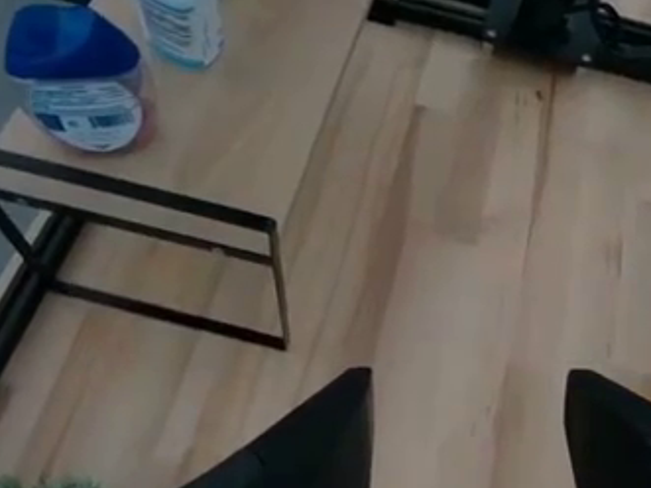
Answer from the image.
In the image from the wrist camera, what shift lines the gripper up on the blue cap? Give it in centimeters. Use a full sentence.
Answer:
Centering the claw on the blue cap means moving it 20.2 cm left and 6.5 cm up.
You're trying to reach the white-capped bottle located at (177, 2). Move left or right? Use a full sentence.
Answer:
With the gripper as reference, the white-capped bottle located at (177, 2) sits to the left.
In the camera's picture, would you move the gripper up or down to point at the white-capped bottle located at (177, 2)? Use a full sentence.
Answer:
Going by the hand-eye camera, the hand must shift toward the white-capped bottle located at (177, 2) up.
